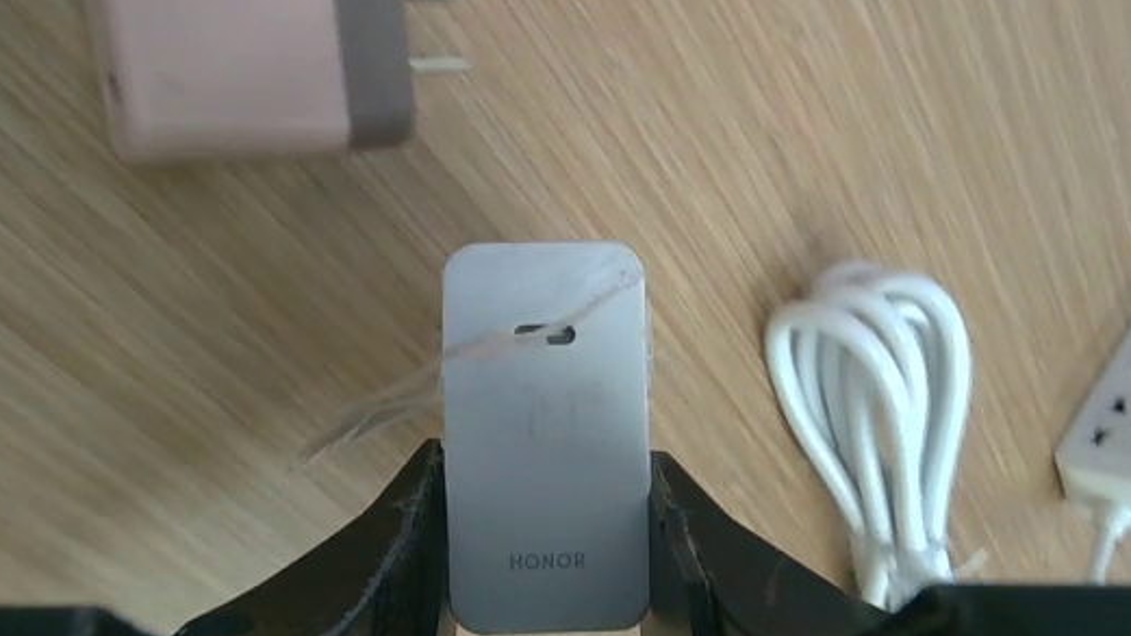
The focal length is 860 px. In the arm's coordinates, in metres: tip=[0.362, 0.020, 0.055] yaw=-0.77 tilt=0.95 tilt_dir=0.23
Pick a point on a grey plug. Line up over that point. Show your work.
Grey plug: at (545, 435)
Where the gripper would land: (431, 430)
Offset right in the picture ≈ -0.016 m (measured in the arm's xy plane; from this camera angle, the point appears right of the landing spot)
Offset up in the picture ≈ 0.012 m
Picture right, in the arm's axes = (cos(yaw), sin(yaw)) = (cos(-0.77), sin(-0.77)) = (0.718, -0.696)
Picture up, in the arm's axes = (-sin(yaw), cos(yaw)) = (0.696, 0.718)
Move = offset right × picture right + offset up × picture up = -0.016 × (0.718, -0.696) + 0.012 × (0.696, 0.718) = (-0.003, 0.020) m
Goal = tip + move = (0.362, 0.020) + (-0.003, 0.020) = (0.359, 0.040) m
Length of the move = √((-0.003)² + 0.020²) = 0.02022 m
Lined up to begin with (within 0.02 m)? 0.02022 ≥ 0.02, so no
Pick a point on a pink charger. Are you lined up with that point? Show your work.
Pink charger: at (231, 14)
Where the gripper would land: (431, 430)
Offset right in the picture ≈ -0.047 m
Offset up in the picture ≈ 0.073 m
Picture right, in the arm's axes = (cos(yaw), sin(yaw)) = (cos(-0.77), sin(-0.77)) = (0.718, -0.696)
Picture up, in the arm's axes = (-sin(yaw), cos(yaw)) = (0.696, 0.718)
Move = offset right × picture right + offset up × picture up = -0.047 × (0.718, -0.696) + 0.073 × (0.696, 0.718) = (0.017, 0.085) m
Goal = tip + move = (0.362, 0.020) + (0.017, 0.085) = (0.379, 0.105) m
Length of the move = √(0.017² + 0.085²) = 0.087 m
Lined up (within 0.02 m)? 0.087 ≥ 0.02, so no
